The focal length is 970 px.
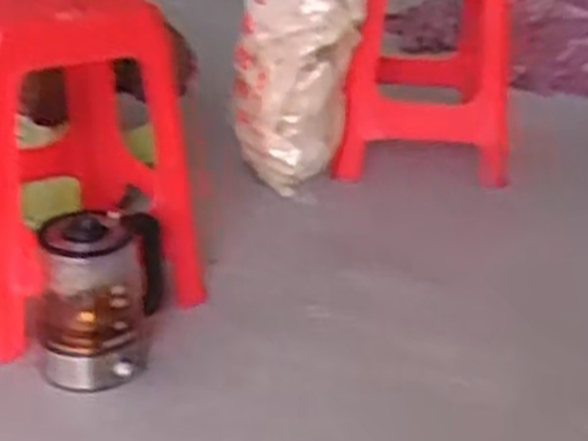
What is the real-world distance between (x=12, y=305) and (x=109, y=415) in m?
0.200

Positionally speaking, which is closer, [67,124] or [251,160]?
[67,124]

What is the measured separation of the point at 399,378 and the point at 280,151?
1.822ft

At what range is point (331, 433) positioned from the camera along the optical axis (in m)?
1.216

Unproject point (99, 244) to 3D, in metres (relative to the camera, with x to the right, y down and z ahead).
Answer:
(-0.231, 0.029, 1.154)

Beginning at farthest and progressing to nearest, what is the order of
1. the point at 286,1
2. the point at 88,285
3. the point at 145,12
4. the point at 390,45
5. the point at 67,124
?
the point at 390,45
the point at 286,1
the point at 67,124
the point at 145,12
the point at 88,285

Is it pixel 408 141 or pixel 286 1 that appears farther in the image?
pixel 408 141

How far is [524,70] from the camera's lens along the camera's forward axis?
8.242ft

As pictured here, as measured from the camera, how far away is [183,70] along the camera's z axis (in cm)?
163.3

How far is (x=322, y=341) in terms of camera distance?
1362 mm

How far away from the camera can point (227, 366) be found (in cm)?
127.8

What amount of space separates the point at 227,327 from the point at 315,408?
17.7 centimetres

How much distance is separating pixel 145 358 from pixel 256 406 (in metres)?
0.154

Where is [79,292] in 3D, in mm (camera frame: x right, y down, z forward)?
(-254, 85, 1153)

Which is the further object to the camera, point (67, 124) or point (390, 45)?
point (390, 45)

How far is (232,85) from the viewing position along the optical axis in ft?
5.687

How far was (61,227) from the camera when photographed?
1174mm

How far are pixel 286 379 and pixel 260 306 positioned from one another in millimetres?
143

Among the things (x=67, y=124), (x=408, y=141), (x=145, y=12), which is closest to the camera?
(x=145, y=12)

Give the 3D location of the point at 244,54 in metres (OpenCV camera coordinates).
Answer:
(-0.086, -0.290, 1.688)

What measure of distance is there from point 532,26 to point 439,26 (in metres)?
0.266

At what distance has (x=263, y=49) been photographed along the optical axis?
1.652 m

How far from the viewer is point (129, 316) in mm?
1208
